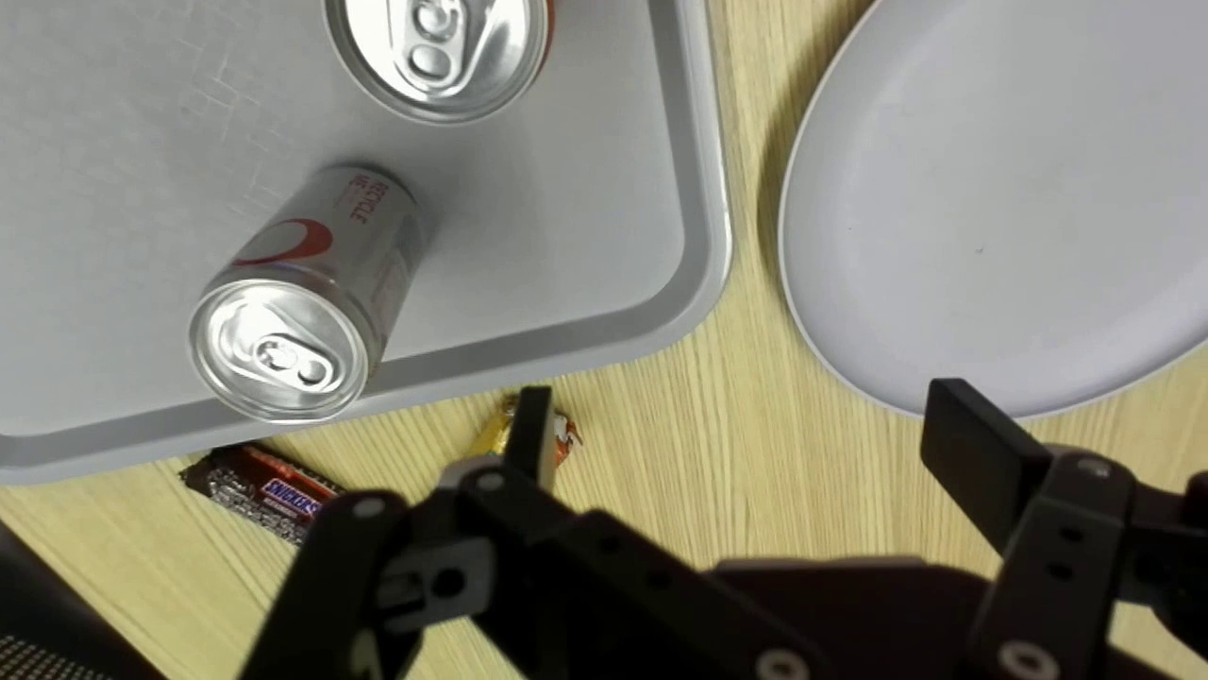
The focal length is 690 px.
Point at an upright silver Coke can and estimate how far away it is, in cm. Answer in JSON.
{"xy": [310, 255], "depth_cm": 21.7}
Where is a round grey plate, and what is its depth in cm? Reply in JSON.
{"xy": [1000, 190], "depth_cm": 31.6}
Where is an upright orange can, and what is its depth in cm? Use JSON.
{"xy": [439, 57], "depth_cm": 17.7}
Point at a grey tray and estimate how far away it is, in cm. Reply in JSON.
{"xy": [566, 235], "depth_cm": 31.4}
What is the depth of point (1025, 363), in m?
0.371
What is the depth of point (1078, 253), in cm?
33.7
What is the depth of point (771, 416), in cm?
38.4
